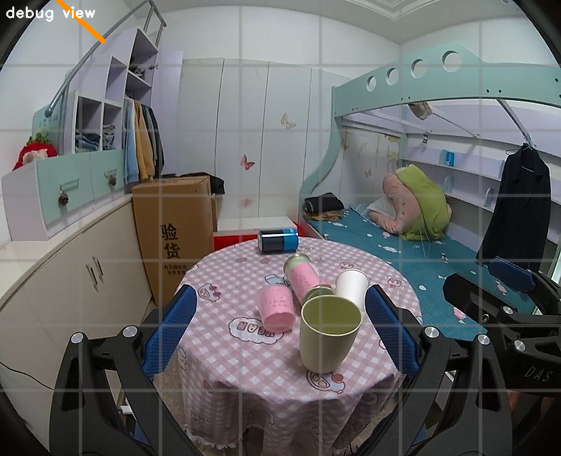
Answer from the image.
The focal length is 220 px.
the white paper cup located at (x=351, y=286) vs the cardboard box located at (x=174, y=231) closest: the white paper cup
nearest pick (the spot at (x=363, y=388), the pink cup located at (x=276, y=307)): the spot at (x=363, y=388)
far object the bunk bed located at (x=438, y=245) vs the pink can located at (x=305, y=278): the bunk bed
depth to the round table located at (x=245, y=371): 258 millimetres
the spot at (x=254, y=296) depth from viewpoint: 438 millimetres
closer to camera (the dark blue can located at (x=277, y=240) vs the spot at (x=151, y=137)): the dark blue can located at (x=277, y=240)
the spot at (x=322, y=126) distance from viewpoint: 1824 millimetres
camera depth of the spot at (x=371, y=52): 1636 millimetres
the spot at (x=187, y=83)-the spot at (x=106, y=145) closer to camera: the spot at (x=106, y=145)
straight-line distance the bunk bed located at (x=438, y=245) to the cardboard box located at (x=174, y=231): 1869 millimetres
